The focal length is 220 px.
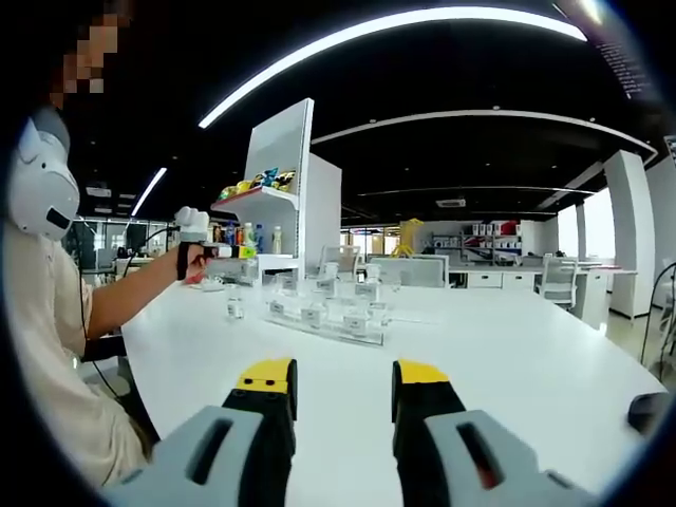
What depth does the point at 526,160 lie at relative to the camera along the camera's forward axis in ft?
9.199

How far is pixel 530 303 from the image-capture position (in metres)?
0.611

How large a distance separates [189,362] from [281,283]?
358 millimetres

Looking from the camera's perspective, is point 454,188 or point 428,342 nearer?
point 428,342

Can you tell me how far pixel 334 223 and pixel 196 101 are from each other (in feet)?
10.067

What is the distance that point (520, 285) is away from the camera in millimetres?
1822

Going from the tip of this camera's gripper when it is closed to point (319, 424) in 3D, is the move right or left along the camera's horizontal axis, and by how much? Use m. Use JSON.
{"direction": "left", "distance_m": 0.040}

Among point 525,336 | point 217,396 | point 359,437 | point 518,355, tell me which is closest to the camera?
point 359,437

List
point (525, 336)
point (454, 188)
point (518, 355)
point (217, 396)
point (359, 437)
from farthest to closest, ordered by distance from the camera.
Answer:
point (454, 188) > point (525, 336) > point (518, 355) > point (217, 396) > point (359, 437)

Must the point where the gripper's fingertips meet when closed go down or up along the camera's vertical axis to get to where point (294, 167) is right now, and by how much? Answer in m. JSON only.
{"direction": "up", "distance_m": 0.641}

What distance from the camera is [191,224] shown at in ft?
1.258

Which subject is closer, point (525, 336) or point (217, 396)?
point (217, 396)

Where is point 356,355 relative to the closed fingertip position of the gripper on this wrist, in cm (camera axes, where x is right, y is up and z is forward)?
(0.7, -12.6, 24.3)

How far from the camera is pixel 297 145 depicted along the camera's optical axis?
1.384 metres

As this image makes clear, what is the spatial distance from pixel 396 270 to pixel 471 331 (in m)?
0.880

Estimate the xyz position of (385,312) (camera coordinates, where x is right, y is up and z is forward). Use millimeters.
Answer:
(83, -125, 465)

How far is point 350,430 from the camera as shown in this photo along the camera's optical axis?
178mm

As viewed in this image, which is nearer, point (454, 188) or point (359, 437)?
point (359, 437)

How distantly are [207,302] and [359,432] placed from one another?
0.729 meters

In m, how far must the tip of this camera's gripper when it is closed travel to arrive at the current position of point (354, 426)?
0.140

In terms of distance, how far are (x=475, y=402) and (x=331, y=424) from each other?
6.96 inches

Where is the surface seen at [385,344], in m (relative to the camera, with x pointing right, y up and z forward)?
(0.078, -0.182, 0.418)

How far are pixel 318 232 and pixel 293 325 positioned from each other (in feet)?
10.246

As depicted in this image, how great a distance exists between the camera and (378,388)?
263mm

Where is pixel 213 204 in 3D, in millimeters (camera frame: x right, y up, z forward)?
(-1015, 384, 1459)

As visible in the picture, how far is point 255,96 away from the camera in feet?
7.117

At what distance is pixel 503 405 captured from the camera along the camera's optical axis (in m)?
0.172
